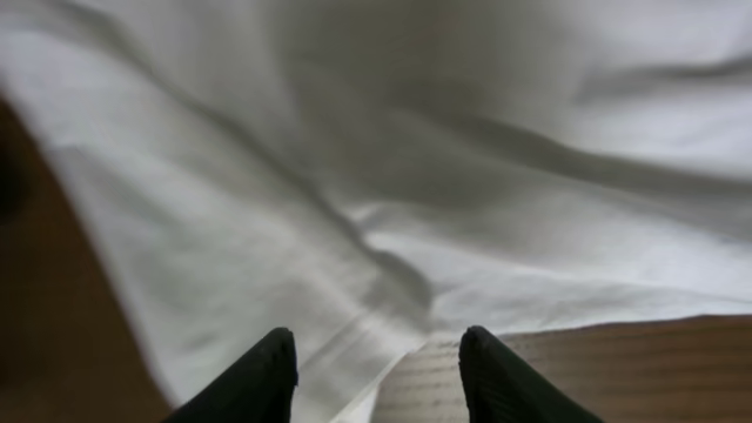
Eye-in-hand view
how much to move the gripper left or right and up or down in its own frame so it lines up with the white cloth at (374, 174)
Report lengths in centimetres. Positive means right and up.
[-0.1, 2.5]
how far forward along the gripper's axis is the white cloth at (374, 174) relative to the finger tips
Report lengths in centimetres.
5.4
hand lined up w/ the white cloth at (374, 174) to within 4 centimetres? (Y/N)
Y
